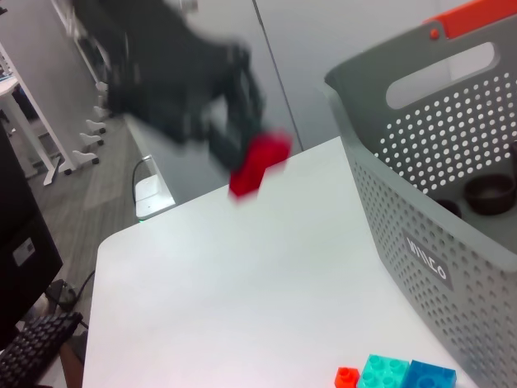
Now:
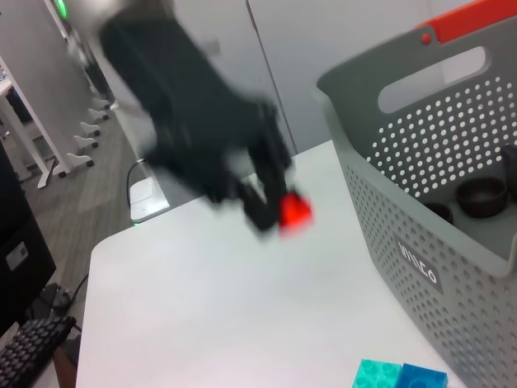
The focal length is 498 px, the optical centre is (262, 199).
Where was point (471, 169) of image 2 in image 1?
[479, 166]
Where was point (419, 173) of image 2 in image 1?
[427, 170]
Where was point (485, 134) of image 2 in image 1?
[493, 131]
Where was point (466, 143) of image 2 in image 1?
[474, 139]
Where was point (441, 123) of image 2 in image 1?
[449, 119]
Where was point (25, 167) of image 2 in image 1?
[32, 164]
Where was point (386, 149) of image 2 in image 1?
[394, 146]
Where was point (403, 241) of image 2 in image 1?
[412, 237]
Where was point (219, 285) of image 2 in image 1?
[226, 281]
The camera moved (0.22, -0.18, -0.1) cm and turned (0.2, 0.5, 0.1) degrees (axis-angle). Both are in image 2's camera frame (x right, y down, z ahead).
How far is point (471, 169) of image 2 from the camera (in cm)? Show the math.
Match in image 1: (479, 166)
Lens distortion: small
Corrected for the turn = (479, 166) rotated by (-0.2, -0.5, -0.1) degrees = (474, 167)
Parallax in x = 474 − 471 = 3 px, too small to triangulate
Estimated depth ≈ 50.4 cm
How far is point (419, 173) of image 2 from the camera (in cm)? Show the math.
Match in image 1: (427, 170)
Lens distortion: small
Corrected for the turn = (427, 170) rotated by (-0.2, -0.5, -0.1) degrees = (422, 172)
Parallax in x = 422 − 419 = 3 px, too small to triangulate
Estimated depth ≈ 48.7 cm
